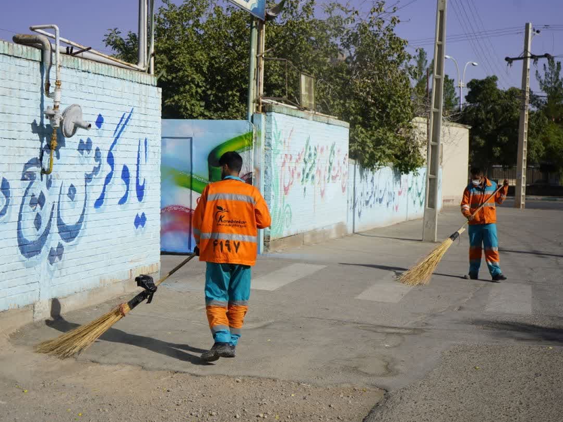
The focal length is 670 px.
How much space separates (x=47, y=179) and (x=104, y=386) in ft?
8.60

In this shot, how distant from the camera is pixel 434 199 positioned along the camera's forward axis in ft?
51.9

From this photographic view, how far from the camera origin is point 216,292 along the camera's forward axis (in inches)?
229

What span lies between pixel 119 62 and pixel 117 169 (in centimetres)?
138

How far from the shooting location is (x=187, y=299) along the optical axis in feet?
28.1

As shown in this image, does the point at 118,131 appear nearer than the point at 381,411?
No

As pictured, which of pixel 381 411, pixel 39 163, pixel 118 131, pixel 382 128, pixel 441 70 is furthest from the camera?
pixel 382 128

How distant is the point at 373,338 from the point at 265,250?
239 inches

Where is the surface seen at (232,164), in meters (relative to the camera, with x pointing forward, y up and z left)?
(5.90, 0.41, 0.43)

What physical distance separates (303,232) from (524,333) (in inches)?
300

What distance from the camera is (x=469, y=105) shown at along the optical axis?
160 ft

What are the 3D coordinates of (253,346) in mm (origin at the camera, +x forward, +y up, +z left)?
(6383, -1287, 268)

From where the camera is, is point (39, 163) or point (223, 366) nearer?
point (223, 366)

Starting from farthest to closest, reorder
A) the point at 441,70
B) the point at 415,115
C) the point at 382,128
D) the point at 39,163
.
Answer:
the point at 415,115
the point at 382,128
the point at 441,70
the point at 39,163

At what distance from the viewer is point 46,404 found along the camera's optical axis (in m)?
4.80

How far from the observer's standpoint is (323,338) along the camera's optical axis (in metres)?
6.73

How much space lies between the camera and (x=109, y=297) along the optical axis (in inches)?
317

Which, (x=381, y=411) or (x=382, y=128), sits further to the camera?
(x=382, y=128)

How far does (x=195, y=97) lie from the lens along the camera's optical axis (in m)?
20.2

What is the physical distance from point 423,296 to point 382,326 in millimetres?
2062

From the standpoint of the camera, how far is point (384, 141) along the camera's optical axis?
1891cm

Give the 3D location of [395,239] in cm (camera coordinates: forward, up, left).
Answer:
(1683, -72, -288)

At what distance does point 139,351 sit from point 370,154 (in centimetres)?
1347
